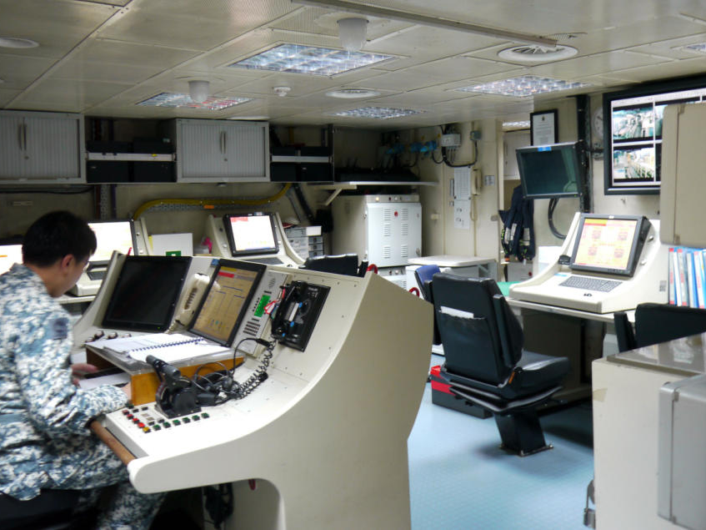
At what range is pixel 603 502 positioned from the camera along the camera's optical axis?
128 centimetres

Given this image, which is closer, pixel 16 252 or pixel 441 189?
pixel 16 252

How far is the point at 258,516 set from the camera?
2124mm

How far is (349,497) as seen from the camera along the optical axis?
210cm

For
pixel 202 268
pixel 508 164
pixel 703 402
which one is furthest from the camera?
pixel 508 164

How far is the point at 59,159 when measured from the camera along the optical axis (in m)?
4.92

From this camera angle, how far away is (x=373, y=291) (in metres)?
2.04

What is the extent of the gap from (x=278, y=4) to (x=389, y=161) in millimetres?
4786

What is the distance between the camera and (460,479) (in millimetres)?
3194

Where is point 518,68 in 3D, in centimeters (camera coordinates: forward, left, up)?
(363, -94, 112)

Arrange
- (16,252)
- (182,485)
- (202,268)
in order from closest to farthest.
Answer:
(182,485) < (202,268) < (16,252)

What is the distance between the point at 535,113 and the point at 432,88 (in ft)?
3.46

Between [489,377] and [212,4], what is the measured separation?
213cm

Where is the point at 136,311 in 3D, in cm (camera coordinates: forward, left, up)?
(280, 95, -20)

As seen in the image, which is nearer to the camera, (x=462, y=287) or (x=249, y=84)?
(x=462, y=287)

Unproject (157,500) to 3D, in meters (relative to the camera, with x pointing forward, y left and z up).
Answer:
(2.18, 0.67, -0.80)

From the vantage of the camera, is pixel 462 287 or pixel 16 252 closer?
pixel 462 287

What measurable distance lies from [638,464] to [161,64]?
2.95 metres

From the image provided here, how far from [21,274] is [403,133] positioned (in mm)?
5415

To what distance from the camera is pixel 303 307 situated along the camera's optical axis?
2200 mm

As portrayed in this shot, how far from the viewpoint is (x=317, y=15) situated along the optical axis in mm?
2530

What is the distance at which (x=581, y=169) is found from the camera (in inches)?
176

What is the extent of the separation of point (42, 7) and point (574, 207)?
12.1 ft
